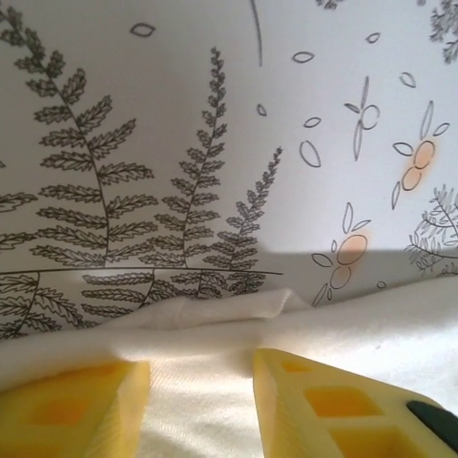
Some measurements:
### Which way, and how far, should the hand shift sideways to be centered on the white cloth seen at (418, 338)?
7.3 cm to the right

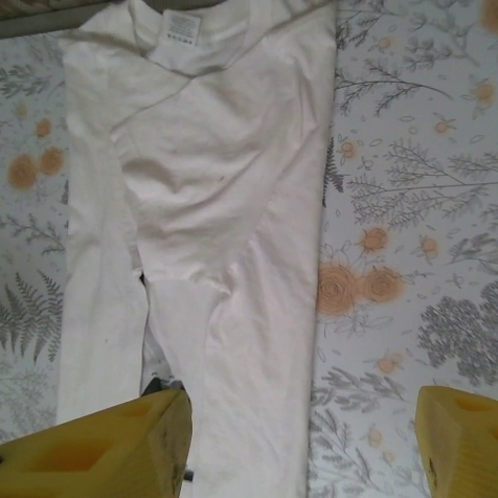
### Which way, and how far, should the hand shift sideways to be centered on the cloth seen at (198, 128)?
9.5 cm to the left

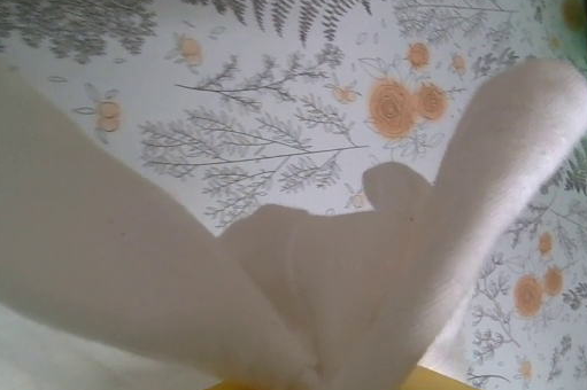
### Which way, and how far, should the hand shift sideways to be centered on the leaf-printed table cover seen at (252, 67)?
5.2 cm to the left

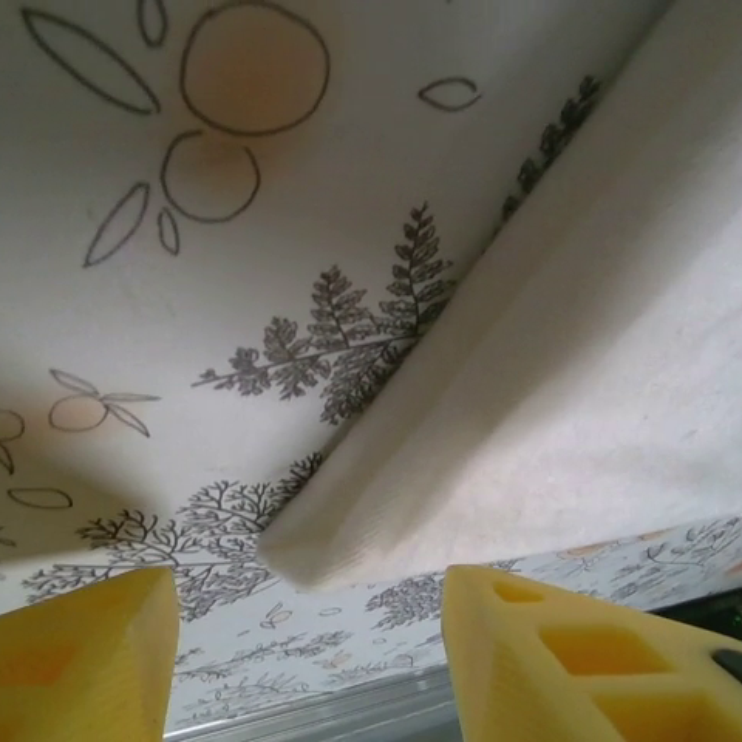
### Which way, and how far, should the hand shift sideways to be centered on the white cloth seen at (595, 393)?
4.3 cm to the right

